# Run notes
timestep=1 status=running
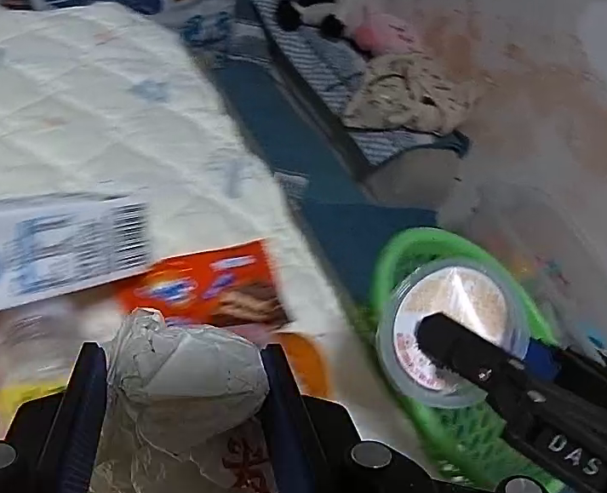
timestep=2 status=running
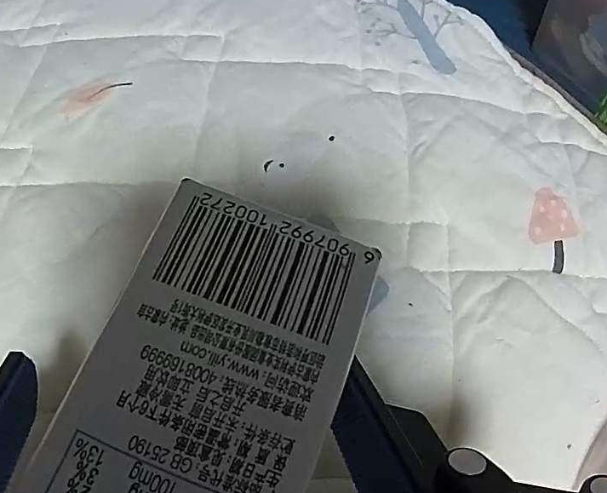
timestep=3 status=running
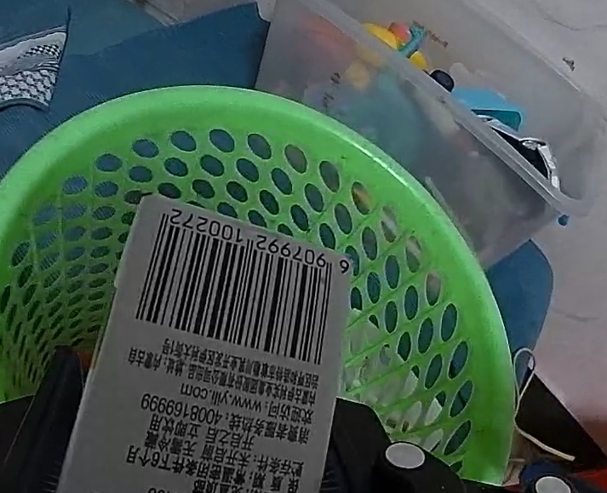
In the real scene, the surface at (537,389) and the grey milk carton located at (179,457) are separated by 109.2cm, point to point.
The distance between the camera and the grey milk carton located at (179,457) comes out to 6.9cm.
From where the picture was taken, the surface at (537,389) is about 99.5cm away.
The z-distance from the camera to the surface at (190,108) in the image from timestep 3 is 26.3cm.
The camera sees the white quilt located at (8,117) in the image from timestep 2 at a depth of 17.4cm.
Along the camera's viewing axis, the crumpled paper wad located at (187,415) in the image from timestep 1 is 10.4cm out.
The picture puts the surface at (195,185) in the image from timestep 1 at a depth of 38.9cm.
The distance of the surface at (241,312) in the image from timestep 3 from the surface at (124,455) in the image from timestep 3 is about 2.8cm.
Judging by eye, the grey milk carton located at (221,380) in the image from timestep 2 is 7.8cm from the camera.
